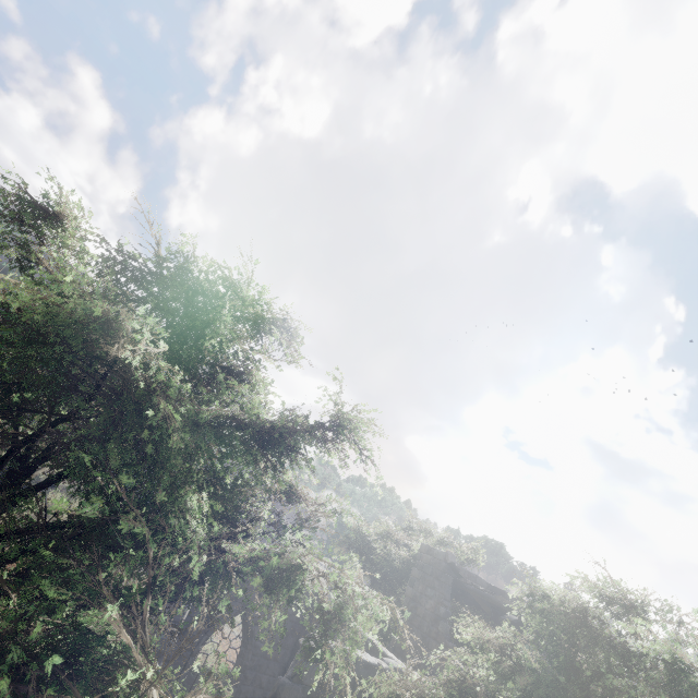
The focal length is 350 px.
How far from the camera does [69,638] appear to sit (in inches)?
76.1

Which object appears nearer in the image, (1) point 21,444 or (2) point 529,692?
(1) point 21,444

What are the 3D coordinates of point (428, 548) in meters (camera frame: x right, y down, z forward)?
(3.95, 9.95, 17.45)

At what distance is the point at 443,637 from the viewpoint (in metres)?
14.5

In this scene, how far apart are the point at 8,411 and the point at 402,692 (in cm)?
709

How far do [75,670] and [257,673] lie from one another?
14.3 m

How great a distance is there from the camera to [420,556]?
17469 millimetres

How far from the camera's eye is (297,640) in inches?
520

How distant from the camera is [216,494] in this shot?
566 cm

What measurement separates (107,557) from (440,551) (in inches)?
660

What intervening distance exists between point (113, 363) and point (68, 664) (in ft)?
6.45

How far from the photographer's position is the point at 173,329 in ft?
13.6

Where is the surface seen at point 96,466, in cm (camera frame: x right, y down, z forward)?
(-289, 134, 400)

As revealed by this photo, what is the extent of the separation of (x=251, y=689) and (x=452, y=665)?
31.6 feet

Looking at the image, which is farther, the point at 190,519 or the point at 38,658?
the point at 190,519

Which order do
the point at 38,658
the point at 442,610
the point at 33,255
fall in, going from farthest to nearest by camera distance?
the point at 442,610
the point at 33,255
the point at 38,658

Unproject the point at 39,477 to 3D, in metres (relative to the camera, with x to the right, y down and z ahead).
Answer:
(-19.44, 8.06, 21.94)

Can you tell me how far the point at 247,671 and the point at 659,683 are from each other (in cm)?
1271

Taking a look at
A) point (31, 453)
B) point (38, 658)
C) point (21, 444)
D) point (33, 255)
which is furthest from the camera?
point (33, 255)

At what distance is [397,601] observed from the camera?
20.8 metres

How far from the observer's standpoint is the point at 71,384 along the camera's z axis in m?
3.22

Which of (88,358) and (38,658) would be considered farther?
(88,358)

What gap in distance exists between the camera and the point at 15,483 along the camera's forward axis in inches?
173
